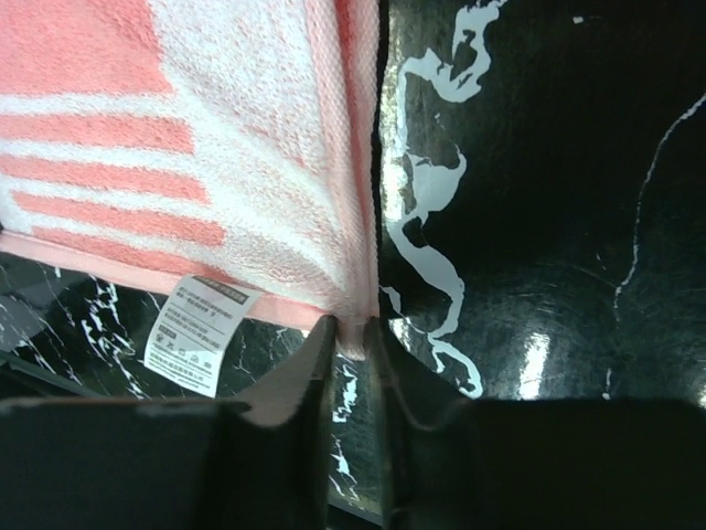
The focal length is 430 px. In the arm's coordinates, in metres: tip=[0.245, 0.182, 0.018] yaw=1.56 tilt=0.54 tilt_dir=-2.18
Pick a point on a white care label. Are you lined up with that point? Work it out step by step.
White care label: at (202, 314)
Spot straight below the gripper: (352, 325)
Gap right in the image ≈ -0.061 m
Gap up in the image ≈ -0.009 m (measured in the arm's xy plane; from this camera angle, the point appears above the landing spot)
Image right, in the arm's axes = (cos(yaw), sin(yaw)) = (cos(1.56), sin(1.56)) = (0.011, 1.000)
Image up, in the arm's axes = (-sin(yaw), cos(yaw)) = (-1.000, 0.011)
Move = gap right × image right + gap up × image up = -0.061 × (0.011, 1.000) + (-0.009) × (-1.000, 0.011) = (0.008, -0.061) m
Goal = tip + move = (0.245, 0.182) + (0.008, -0.061) = (0.253, 0.121) m
Distance to move = √(0.008² + (-0.061)²) = 0.062 m
Lined up (within 0.02 m)? 0.062 ≥ 0.02, so no
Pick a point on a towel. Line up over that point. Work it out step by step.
Towel: at (184, 137)
Spot straight below the gripper: (352, 325)
Gap right in the image ≈ -0.058 m
Gap up in the image ≈ 0.058 m
Image right, in the arm's axes = (cos(yaw), sin(yaw)) = (cos(1.56), sin(1.56)) = (0.011, 1.000)
Image up, in the arm's axes = (-sin(yaw), cos(yaw)) = (-1.000, 0.011)
Move = gap right × image right + gap up × image up = -0.058 × (0.011, 1.000) + 0.058 × (-1.000, 0.011) = (-0.059, -0.057) m
Goal = tip + move = (0.245, 0.182) + (-0.059, -0.057) = (0.186, 0.125) m
Distance to move = √((-0.059)² + (-0.057)²) = 0.082 m
Already lined up (within 0.02 m)? 0.082 ≥ 0.02, so no
